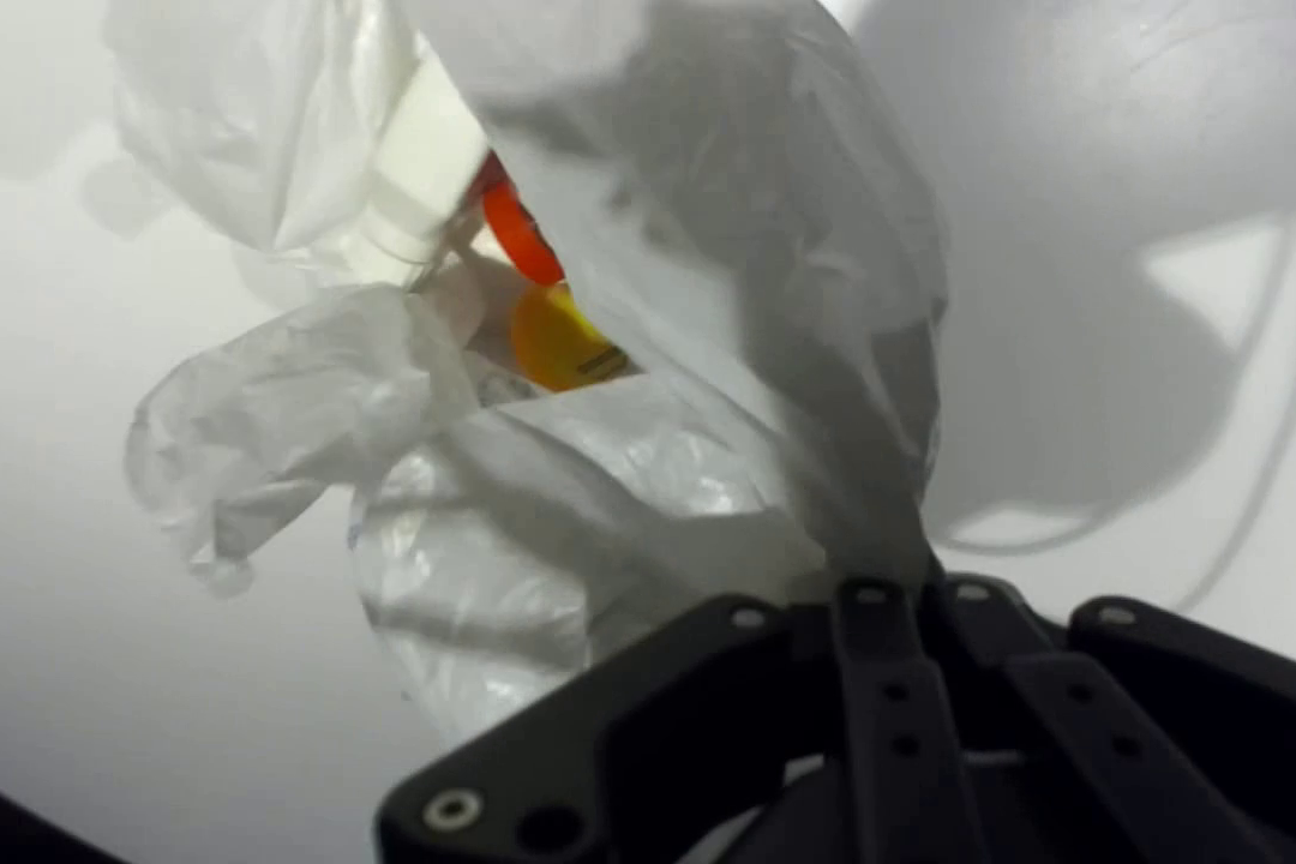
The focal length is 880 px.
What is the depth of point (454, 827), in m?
0.084
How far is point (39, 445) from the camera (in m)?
0.442
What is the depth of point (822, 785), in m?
0.093
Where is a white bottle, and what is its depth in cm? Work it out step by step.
Position in the image: (433, 148)
Edge pixels: (374, 157), (461, 199)
Apparent span = sqrt((461 - 374)^2 + (199 - 157)^2) = 97 px
Physical span ≈ 3.5 cm
Depth = focal length * physical span / apparent span = 880 * 3.5 / 97 = 31.8 cm
